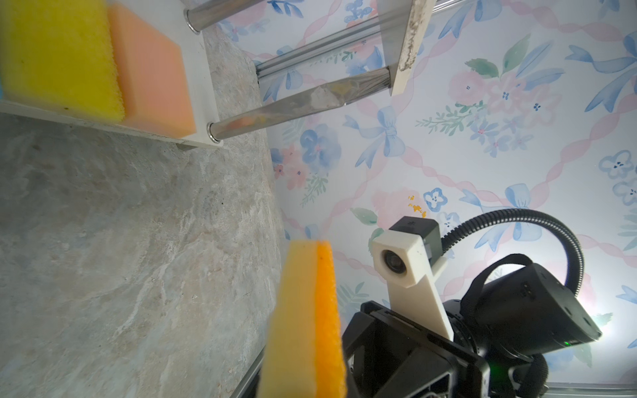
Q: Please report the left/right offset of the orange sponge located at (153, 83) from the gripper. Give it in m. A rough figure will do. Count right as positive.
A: -0.16
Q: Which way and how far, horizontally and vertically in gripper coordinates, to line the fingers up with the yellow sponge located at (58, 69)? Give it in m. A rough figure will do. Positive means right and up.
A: (-0.19, 0.10)
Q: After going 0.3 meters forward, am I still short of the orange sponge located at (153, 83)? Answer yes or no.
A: No
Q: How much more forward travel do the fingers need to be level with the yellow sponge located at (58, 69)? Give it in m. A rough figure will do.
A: 0.13
